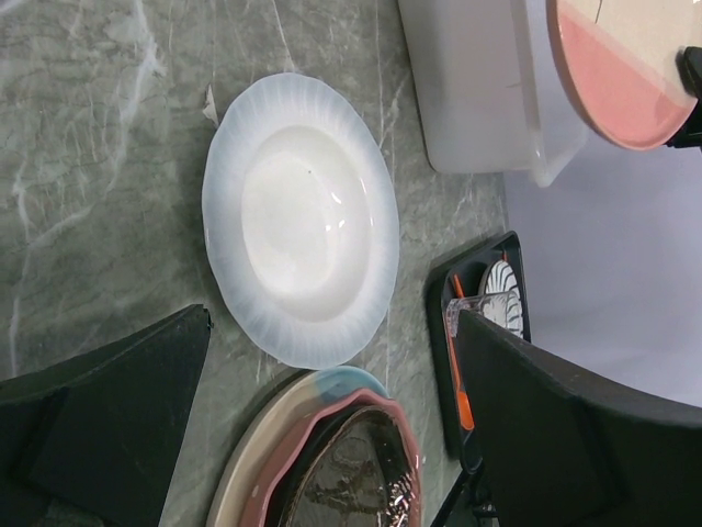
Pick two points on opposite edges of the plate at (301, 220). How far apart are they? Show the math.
Physical span ≈ 17.4 cm
Edges: (284, 74), (317, 368)
Apparent span = √((317 - 284)² + (368 - 74)²) = 296 px
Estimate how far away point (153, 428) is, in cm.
10.7
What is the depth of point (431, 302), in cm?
46.0
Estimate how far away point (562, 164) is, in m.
0.487
